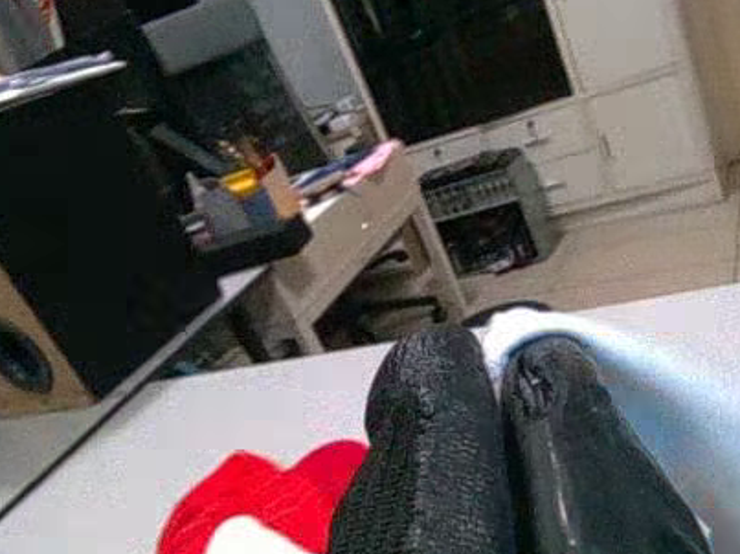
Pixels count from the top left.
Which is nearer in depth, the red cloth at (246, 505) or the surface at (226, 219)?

The red cloth at (246, 505)

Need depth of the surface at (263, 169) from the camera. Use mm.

1260 millimetres

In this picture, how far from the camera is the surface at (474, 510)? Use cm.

6.1 centimetres

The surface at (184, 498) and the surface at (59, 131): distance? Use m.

0.517 metres

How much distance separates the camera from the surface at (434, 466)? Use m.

0.064 metres

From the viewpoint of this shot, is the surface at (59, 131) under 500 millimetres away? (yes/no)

No

